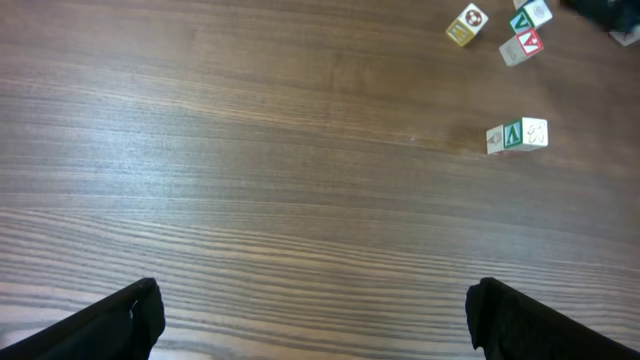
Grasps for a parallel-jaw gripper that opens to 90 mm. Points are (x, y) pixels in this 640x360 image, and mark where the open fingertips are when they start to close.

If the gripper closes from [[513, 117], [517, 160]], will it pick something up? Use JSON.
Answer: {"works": true}

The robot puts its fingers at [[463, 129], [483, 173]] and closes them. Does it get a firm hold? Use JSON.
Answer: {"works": false, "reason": "misses"}

